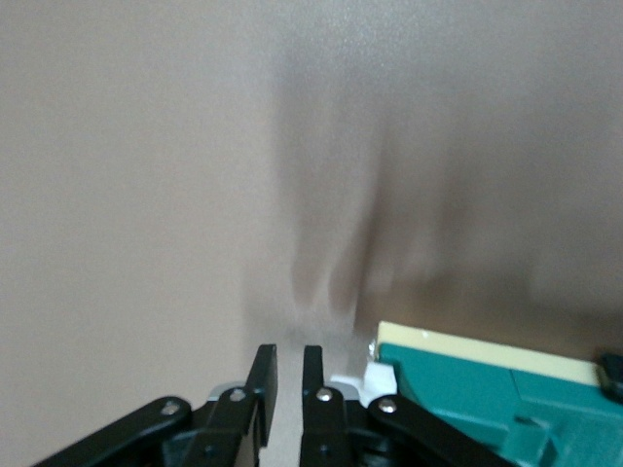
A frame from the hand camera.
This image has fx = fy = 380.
[request] does point x=44, y=134 sit closer to the lens than point x=5, y=255 does
[reply] yes
[request] which is nearer, point x=448, y=320 or point x=469, y=105
[reply] point x=469, y=105
[request] Which sits further from the lens, point x=62, y=50 or point x=557, y=111?
[reply] point x=62, y=50
